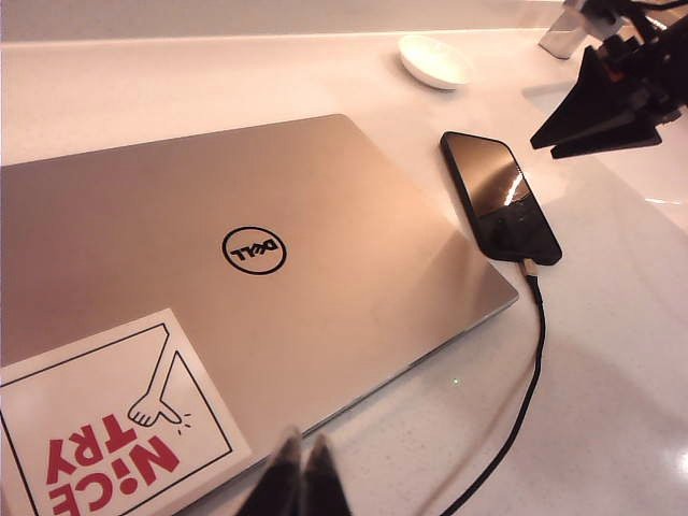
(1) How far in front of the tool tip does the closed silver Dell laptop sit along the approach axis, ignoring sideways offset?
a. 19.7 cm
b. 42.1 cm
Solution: a.
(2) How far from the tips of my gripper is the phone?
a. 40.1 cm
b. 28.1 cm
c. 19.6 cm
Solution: a.
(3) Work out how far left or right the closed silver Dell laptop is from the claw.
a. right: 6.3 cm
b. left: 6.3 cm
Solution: b.
